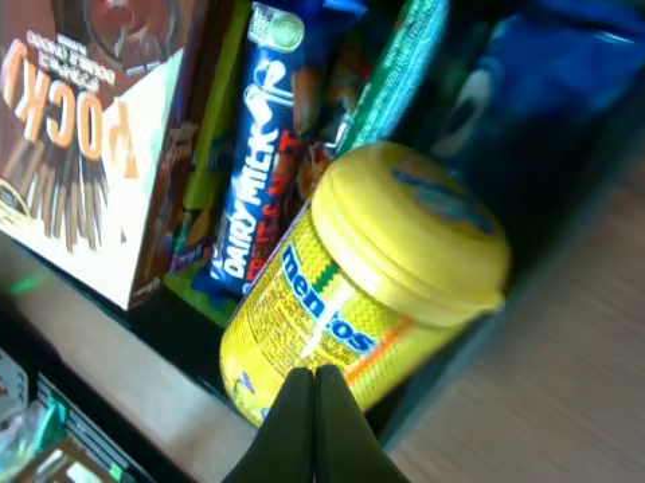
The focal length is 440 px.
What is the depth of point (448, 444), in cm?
23.8
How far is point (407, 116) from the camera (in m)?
0.134
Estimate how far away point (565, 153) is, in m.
0.123
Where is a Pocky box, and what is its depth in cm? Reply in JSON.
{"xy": [98, 54], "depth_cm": 13.3}
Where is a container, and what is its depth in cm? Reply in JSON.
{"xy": [384, 273], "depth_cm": 10.2}
